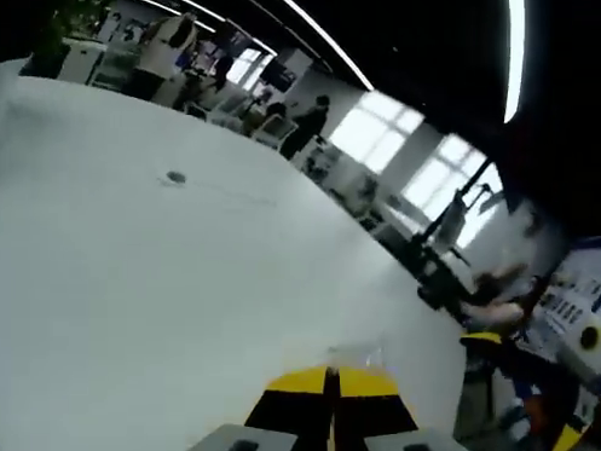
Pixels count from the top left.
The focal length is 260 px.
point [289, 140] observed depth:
128.7 inches
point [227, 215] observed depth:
16.5 inches
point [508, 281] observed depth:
62.1 inches
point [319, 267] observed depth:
18.3 inches
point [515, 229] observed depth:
119.1 inches
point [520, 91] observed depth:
55.6 inches
